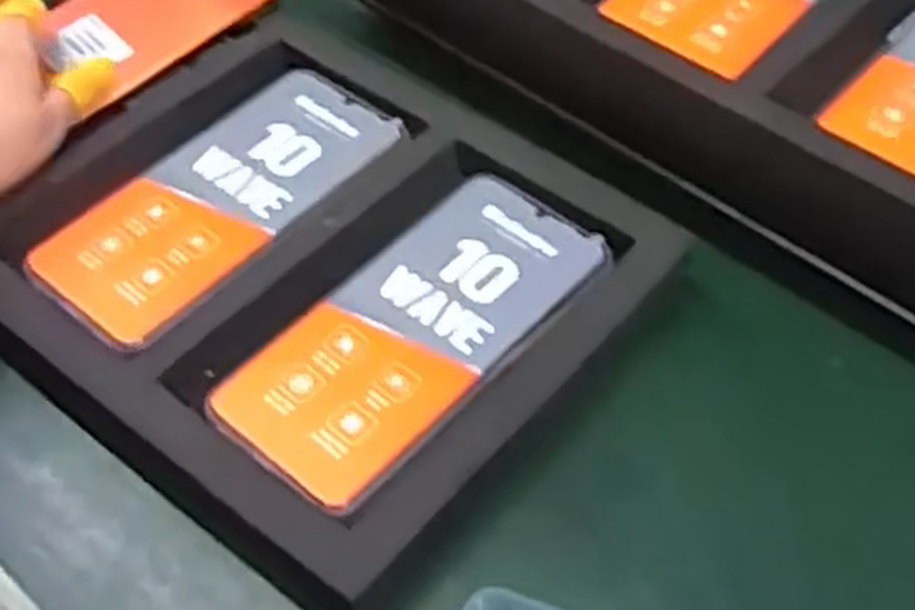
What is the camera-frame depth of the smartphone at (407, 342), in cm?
45.2
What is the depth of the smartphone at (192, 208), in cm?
50.0
